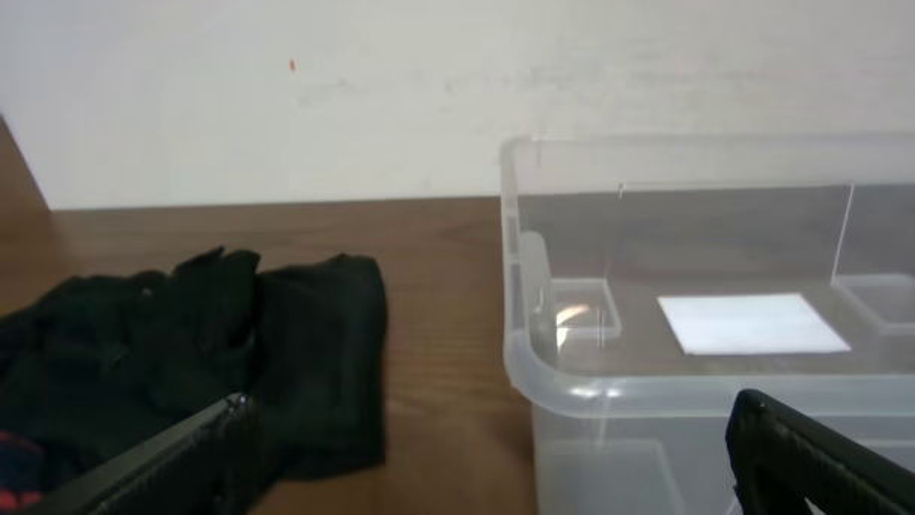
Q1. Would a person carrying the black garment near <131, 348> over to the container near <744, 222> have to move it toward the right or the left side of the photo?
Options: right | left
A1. right

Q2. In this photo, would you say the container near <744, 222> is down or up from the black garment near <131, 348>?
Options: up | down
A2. up

